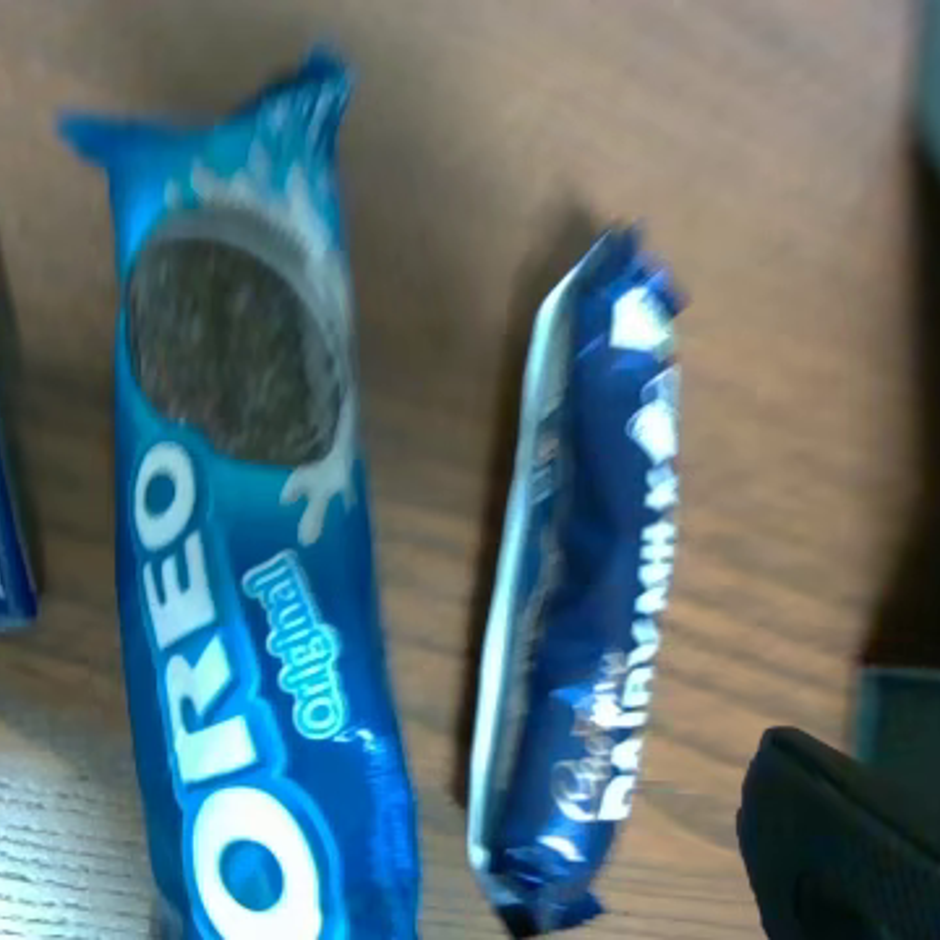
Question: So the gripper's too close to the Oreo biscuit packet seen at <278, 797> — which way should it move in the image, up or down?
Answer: Up.

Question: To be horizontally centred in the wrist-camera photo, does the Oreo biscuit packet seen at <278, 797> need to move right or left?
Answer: Right.

